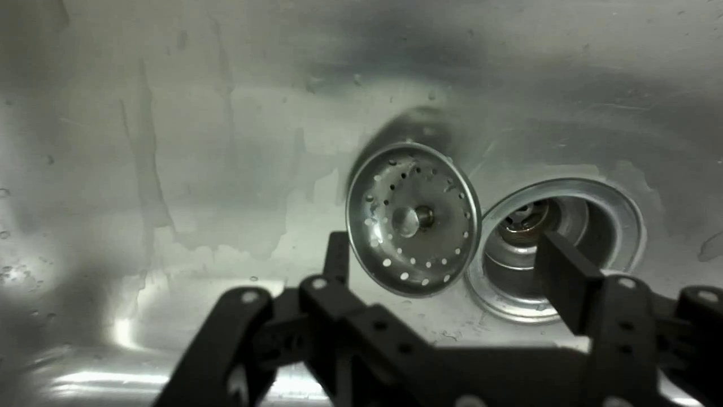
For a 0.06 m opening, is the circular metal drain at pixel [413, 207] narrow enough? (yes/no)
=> No.
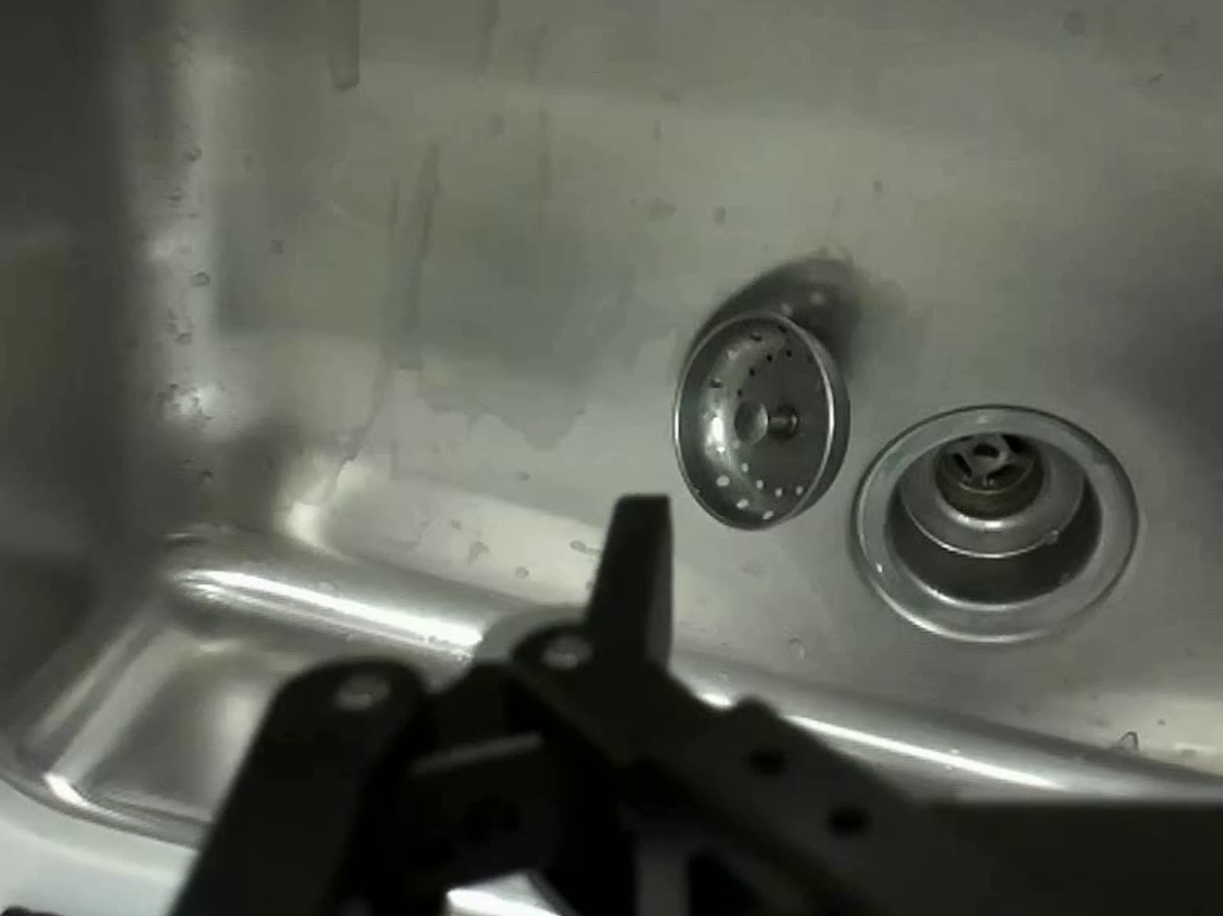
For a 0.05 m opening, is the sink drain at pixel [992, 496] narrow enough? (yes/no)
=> No.
